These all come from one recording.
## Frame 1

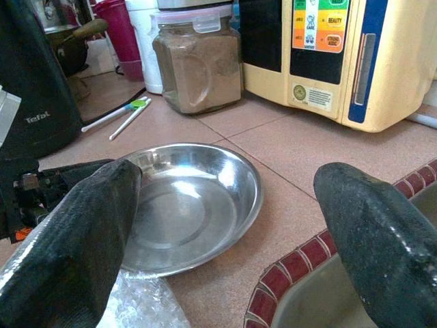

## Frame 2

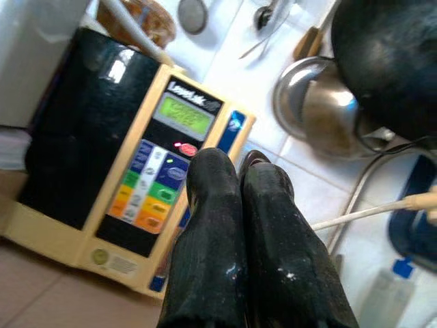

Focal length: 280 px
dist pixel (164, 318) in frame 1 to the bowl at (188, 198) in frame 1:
13.7cm
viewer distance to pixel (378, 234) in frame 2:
56.8cm
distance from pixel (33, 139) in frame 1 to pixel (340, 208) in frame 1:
39.6cm
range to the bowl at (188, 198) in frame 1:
26.9cm
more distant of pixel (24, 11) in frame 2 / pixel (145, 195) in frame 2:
Pixel (145, 195) in frame 2
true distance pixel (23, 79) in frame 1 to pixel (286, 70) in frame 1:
33.0cm
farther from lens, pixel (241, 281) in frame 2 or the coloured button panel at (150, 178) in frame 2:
The coloured button panel at (150, 178) in frame 2
